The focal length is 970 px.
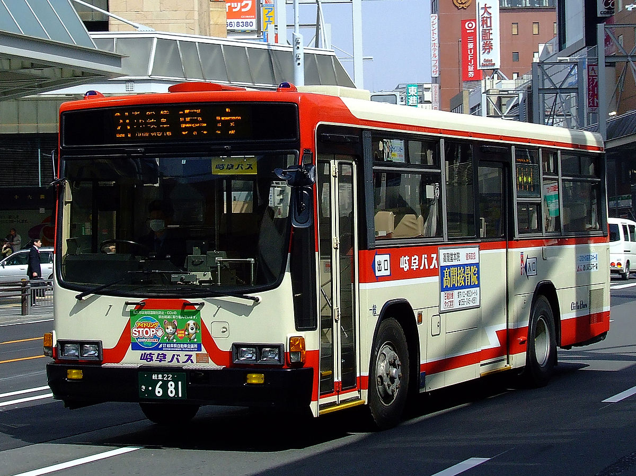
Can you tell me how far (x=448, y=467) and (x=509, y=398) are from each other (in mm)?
4077

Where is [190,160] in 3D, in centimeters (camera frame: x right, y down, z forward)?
(-104, -63, 792)

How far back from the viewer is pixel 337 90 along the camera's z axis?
27.9 ft

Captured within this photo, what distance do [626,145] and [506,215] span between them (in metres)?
38.5

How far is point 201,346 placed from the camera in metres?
7.71

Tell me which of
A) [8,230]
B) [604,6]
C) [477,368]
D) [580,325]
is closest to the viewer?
[477,368]

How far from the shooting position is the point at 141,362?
7.88 m

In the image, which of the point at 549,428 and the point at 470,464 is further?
the point at 549,428

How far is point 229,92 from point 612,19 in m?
56.0

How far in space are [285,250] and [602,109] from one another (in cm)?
3770

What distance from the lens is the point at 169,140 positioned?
7.98 meters

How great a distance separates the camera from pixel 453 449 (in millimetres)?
7855

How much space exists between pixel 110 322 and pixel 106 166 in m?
1.33

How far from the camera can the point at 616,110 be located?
50.7m

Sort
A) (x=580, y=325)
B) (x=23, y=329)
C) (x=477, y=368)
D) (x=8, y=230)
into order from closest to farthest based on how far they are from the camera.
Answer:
(x=477, y=368)
(x=580, y=325)
(x=23, y=329)
(x=8, y=230)

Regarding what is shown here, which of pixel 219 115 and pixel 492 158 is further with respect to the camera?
pixel 492 158

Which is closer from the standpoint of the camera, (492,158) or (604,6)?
(492,158)

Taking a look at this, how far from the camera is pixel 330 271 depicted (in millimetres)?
8031

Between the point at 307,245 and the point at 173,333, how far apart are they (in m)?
1.29

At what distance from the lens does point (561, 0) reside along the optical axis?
64812 mm

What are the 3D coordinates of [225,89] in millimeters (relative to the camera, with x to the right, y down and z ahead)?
(-779, -1254, 8188)

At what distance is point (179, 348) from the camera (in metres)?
7.77

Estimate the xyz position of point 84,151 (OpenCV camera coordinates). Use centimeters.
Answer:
(-199, -74, 828)
